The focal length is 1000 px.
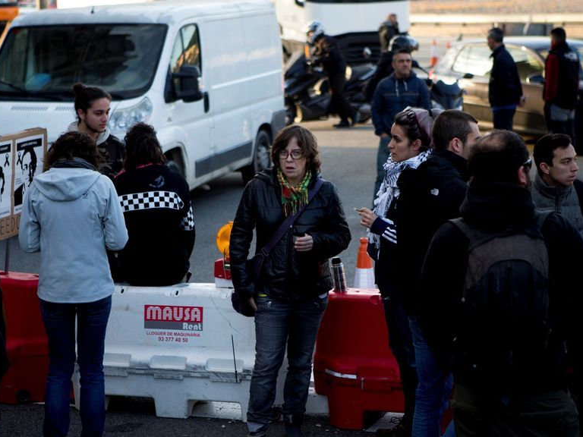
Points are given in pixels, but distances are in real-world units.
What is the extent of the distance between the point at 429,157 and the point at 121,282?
7.03 ft

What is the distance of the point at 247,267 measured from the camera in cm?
506

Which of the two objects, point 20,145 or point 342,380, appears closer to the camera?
point 342,380

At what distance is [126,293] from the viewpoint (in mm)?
5678

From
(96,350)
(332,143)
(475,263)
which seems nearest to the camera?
(475,263)

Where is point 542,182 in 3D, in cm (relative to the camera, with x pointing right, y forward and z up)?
(126, 501, 18)

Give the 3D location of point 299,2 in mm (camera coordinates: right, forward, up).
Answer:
(183, 22831, 4948)

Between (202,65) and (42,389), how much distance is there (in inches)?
229

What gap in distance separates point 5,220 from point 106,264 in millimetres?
1783

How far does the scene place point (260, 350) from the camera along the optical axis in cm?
514

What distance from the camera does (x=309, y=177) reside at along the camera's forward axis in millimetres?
5099

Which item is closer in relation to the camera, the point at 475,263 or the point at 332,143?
the point at 475,263

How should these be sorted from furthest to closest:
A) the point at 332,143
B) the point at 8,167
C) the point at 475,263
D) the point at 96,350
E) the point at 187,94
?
the point at 332,143, the point at 187,94, the point at 8,167, the point at 96,350, the point at 475,263

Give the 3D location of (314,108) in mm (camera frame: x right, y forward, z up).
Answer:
(419, 18021, 1983)

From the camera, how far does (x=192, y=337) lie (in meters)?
5.62

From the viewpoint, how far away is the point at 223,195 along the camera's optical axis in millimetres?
12336

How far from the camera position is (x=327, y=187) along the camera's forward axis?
5111mm

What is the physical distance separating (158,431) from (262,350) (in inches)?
32.6

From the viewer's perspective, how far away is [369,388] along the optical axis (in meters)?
5.38

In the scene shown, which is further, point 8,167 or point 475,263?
point 8,167

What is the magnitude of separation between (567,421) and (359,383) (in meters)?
2.01

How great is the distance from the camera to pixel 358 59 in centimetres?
2202

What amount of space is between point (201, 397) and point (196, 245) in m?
4.32
